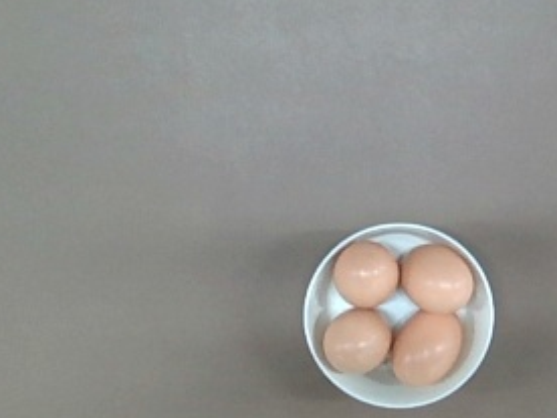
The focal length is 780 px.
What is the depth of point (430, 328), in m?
0.495
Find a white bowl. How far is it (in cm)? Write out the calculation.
Position in the image: (374, 388)
Endpoints: (303, 315), (493, 315)
Size in pixels = 493 - 303 = 190 px
Physical size ~ 12.1 cm
Distance from the camera = focal length * physical size / size in pixels = 780 * 12.1 / 190 = 49.7 cm
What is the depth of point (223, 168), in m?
0.527
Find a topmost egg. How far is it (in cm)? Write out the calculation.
Position in the image: (366, 273)
Endpoints: (333, 273), (398, 273)
Size in pixels = 398 - 333 = 65 px
Physical size ~ 4.0 cm
Distance from the camera = focal length * physical size / size in pixels = 780 * 4.0 / 65 = 48.0 cm
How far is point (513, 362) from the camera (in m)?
0.542
